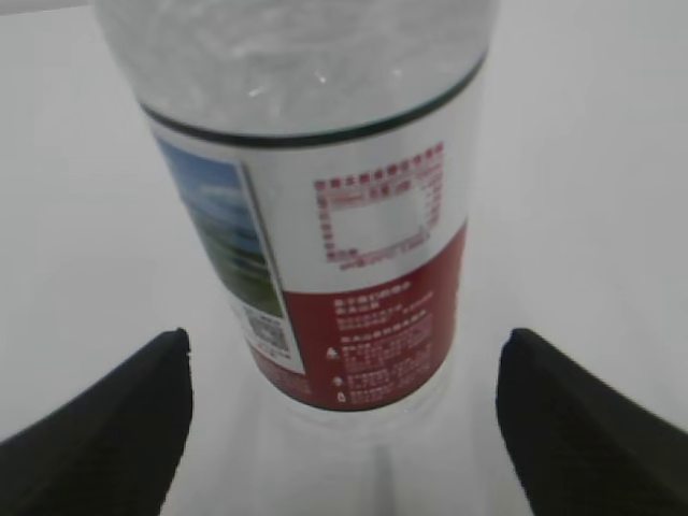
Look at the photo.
Depth estimate for point (364, 88), please. In m, please. 0.272
how about point (425, 346), is it farther than 0.18 m from the camera No.
What's the depth of point (367, 307) in this frame, in m? 0.106
What depth would a depth sensor at the camera report for point (30, 444), in m? 0.072
Which one's nearer, point (469, 499) or point (550, 125)? point (469, 499)
I'm wondering how far point (425, 346) is from point (367, 307). In m, please. 0.030
How far off is point (417, 400) from whoever took this picture, in m? 0.148
What's the distance between point (417, 400) and point (469, 499), in m? 0.031
